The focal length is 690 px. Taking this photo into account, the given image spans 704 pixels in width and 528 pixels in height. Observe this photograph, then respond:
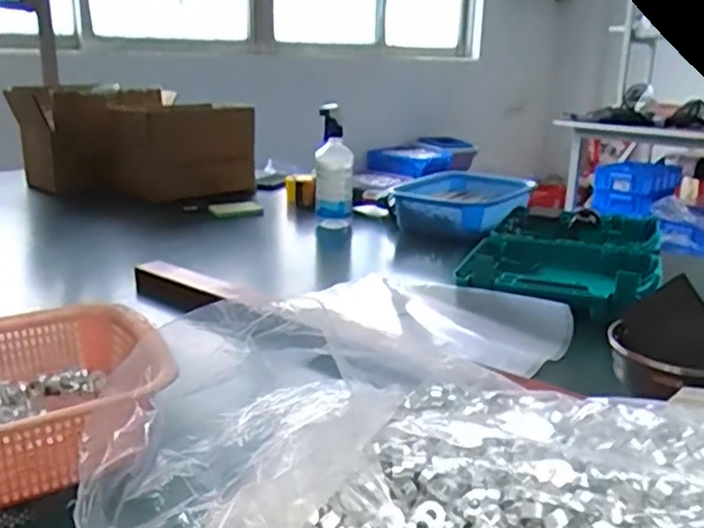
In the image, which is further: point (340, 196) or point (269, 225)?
point (269, 225)

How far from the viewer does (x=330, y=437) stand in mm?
400

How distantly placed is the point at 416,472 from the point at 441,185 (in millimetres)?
903

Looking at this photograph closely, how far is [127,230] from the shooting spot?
1247mm

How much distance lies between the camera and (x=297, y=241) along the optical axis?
129.6 centimetres

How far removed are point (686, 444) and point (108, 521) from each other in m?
0.36

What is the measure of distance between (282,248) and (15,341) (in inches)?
29.88

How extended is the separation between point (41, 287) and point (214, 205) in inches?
13.42

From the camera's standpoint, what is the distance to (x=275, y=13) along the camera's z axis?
2609mm

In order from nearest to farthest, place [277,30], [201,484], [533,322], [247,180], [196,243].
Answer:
1. [201,484]
2. [533,322]
3. [196,243]
4. [247,180]
5. [277,30]

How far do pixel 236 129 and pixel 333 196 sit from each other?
0.36m

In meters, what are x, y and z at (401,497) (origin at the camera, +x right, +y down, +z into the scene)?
(0.034, 0.158, 0.467)

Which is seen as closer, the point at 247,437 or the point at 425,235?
the point at 247,437

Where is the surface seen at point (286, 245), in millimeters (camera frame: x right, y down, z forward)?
(-126, -37, 1333)

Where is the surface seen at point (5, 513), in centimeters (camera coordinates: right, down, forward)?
(-23.4, 16.9, 46.5)

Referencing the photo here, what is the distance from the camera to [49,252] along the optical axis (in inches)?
45.62

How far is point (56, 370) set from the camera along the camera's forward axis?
61.1 cm

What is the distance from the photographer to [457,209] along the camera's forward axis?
1163mm

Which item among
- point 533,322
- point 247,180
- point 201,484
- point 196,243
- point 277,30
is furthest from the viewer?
point 277,30

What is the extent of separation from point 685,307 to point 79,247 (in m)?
0.94

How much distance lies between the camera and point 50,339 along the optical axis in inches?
24.09

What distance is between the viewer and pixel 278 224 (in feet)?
4.54
